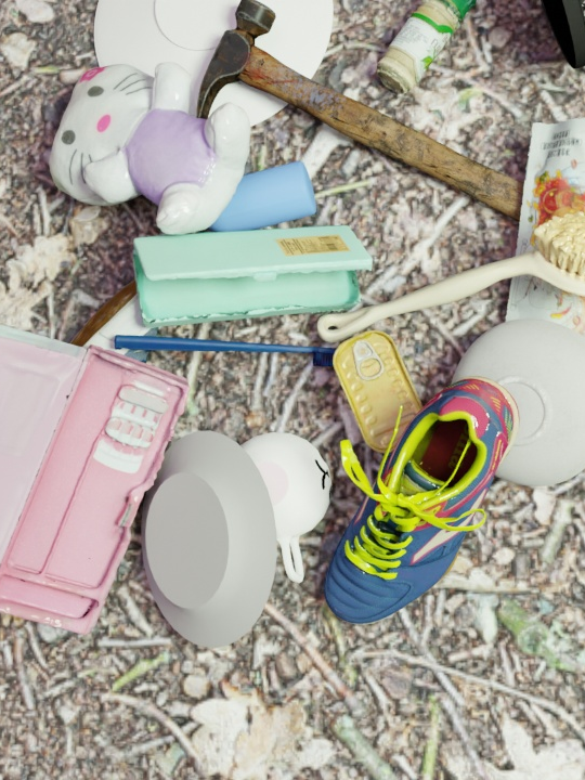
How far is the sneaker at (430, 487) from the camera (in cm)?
75.4
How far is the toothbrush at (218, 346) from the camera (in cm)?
83.0
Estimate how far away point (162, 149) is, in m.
0.805
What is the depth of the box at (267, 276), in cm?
81.0
